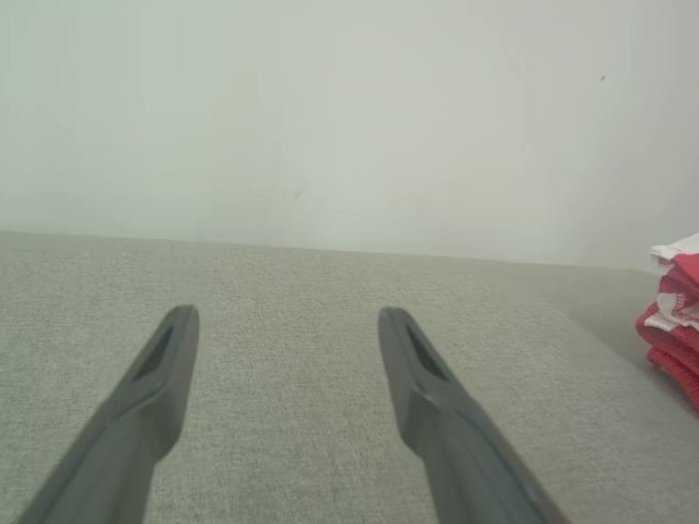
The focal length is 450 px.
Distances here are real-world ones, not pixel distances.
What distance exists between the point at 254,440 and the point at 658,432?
243 mm

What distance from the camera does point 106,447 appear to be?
0.063 meters

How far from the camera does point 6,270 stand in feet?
0.834

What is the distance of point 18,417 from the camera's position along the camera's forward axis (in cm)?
16.1

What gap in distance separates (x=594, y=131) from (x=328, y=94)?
1.328 feet

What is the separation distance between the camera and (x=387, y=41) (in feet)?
1.771

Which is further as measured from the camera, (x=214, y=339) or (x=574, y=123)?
(x=574, y=123)

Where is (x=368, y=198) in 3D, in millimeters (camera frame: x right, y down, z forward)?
(23, -83, 622)

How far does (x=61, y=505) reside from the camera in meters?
0.052

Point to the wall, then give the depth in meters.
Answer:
(272, 94), 0.517 meters

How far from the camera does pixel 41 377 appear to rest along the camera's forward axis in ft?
0.601

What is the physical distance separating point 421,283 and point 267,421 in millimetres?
223

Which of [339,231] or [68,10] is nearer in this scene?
[68,10]

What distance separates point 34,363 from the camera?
0.620 feet

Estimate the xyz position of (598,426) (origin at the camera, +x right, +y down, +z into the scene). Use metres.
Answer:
(0.141, 0.094, 0.271)

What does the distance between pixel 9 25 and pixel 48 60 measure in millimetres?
43

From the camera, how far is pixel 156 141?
487 millimetres

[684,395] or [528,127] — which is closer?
[684,395]
